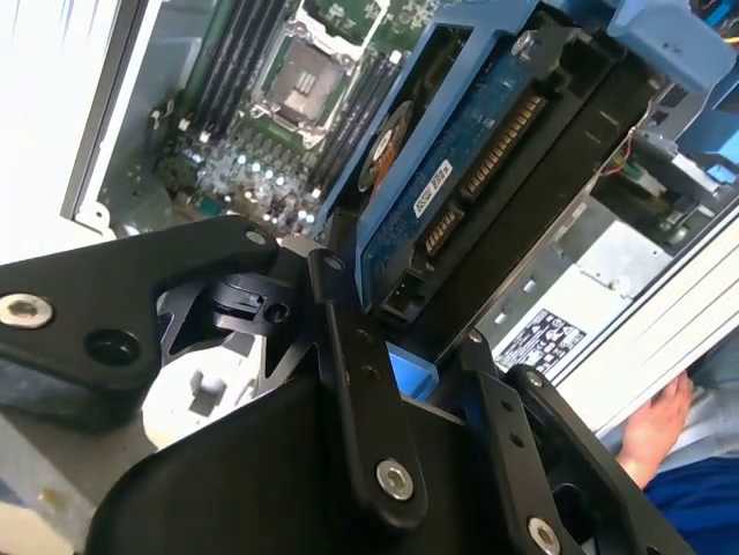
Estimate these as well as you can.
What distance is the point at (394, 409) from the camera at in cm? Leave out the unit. 7.9
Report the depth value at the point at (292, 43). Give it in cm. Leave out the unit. 41.1
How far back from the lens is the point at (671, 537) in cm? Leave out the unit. 8.5
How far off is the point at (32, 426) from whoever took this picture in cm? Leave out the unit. 6.0
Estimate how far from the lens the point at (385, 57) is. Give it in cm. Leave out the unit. 41.5
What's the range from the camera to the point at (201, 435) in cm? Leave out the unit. 6.7
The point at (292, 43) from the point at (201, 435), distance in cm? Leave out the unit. 41.8
